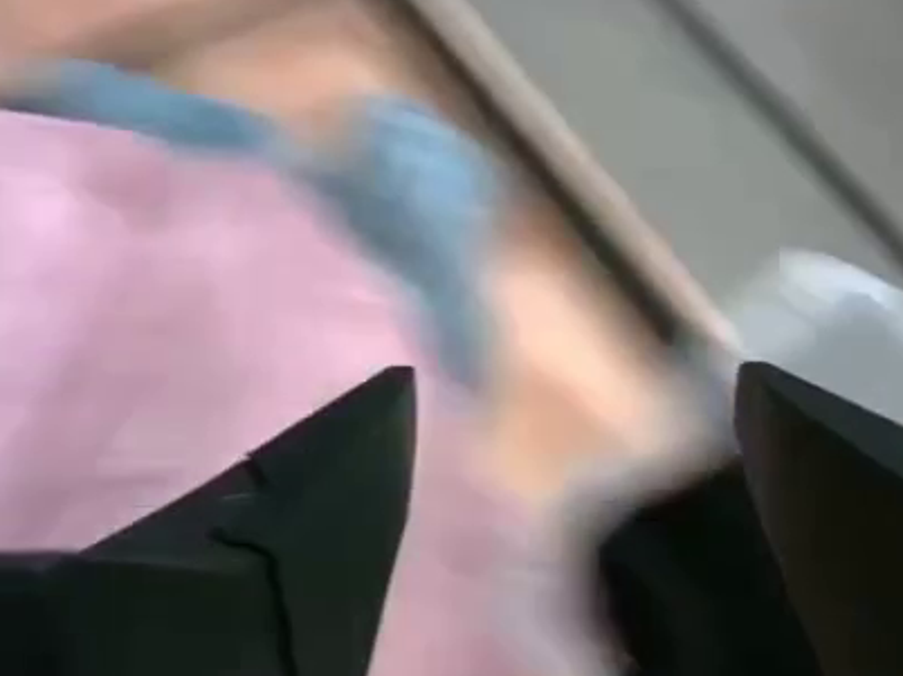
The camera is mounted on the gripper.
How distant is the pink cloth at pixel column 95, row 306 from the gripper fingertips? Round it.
22 centimeters
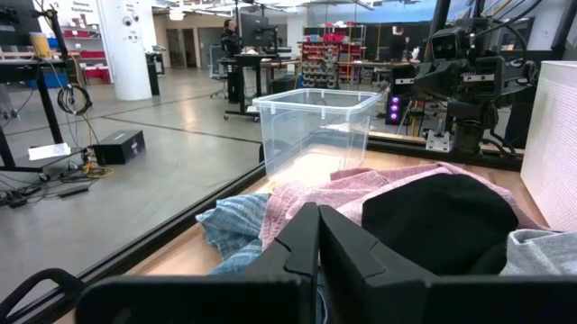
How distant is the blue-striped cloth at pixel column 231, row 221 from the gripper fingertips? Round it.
27 centimeters
